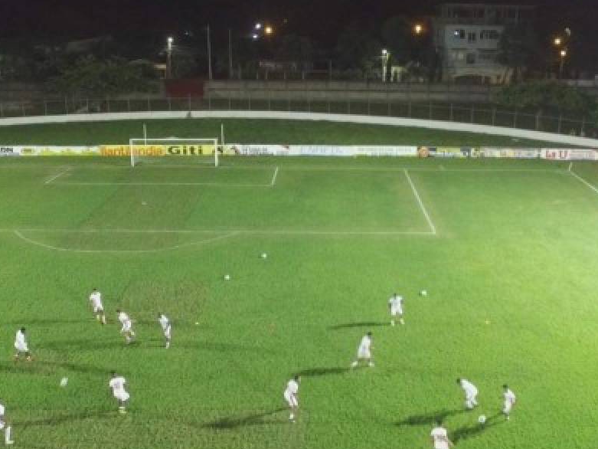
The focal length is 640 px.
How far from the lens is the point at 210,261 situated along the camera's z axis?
26.1 meters

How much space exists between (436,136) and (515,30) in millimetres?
28798

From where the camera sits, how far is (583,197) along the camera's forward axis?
36394mm

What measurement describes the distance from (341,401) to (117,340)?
23.9 ft

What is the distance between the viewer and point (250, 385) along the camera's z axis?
16916 millimetres

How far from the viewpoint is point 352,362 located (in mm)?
17973

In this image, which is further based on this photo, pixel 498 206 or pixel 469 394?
pixel 498 206

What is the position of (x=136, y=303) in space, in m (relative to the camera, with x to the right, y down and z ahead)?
(-5.50, 2.66, 22.04)

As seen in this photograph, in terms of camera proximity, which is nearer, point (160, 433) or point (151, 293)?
point (160, 433)

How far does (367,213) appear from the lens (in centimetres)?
3335

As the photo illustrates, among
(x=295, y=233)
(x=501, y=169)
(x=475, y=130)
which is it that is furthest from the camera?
(x=475, y=130)

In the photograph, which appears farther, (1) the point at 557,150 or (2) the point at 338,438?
(1) the point at 557,150

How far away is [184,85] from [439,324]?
55.8m

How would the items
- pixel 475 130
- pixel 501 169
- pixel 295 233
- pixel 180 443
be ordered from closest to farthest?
pixel 180 443 → pixel 295 233 → pixel 501 169 → pixel 475 130

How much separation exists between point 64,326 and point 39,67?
65050 mm

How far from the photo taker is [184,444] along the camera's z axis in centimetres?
1462

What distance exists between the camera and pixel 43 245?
2812 cm

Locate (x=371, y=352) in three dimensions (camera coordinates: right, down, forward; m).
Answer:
(2.12, 3.71, 18.53)

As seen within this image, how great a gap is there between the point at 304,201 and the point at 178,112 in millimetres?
30979

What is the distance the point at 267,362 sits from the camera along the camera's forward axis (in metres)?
18.0

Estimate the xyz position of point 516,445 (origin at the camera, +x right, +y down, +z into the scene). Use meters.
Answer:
(4.95, 5.03, 14.35)

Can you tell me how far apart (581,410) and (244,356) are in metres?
9.07

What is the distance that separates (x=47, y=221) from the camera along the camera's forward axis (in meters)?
31.8
